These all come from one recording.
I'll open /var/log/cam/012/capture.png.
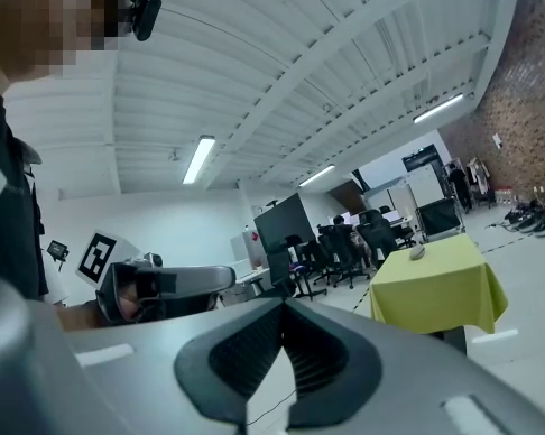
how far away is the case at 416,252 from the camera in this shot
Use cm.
About 82 cm
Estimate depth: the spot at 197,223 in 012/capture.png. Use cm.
About 331 cm
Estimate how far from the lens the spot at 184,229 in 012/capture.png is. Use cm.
About 312 cm
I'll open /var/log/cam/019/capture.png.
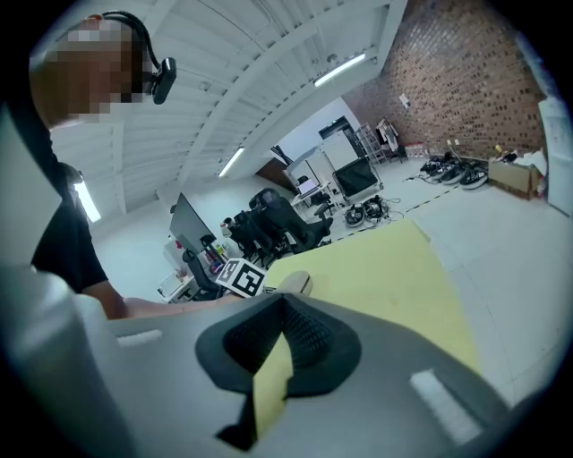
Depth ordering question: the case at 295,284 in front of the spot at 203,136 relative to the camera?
Yes
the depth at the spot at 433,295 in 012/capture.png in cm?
About 55 cm
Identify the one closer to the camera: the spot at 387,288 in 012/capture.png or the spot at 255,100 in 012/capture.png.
The spot at 387,288 in 012/capture.png
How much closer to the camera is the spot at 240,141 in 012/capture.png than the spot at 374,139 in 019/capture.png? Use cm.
214 cm
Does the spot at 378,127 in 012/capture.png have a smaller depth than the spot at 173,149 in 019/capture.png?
No
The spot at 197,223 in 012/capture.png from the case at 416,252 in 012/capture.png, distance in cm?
About 346 cm
